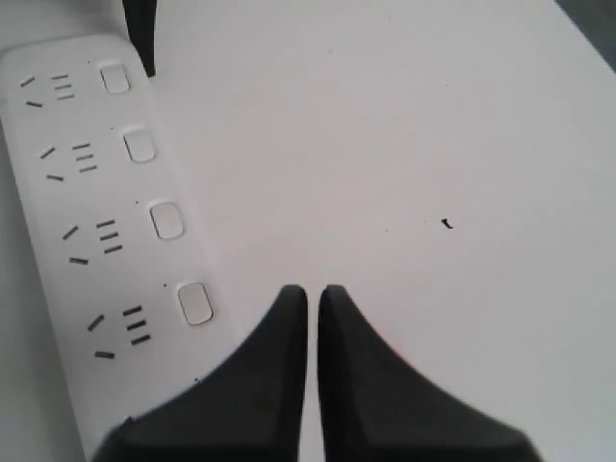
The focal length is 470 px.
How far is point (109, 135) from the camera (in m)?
0.23
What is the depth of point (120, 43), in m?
0.26
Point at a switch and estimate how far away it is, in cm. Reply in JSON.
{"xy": [193, 297], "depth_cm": 21.1}
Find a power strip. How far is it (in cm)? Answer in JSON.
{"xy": [144, 327], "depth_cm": 20.1}
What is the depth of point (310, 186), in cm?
28.0
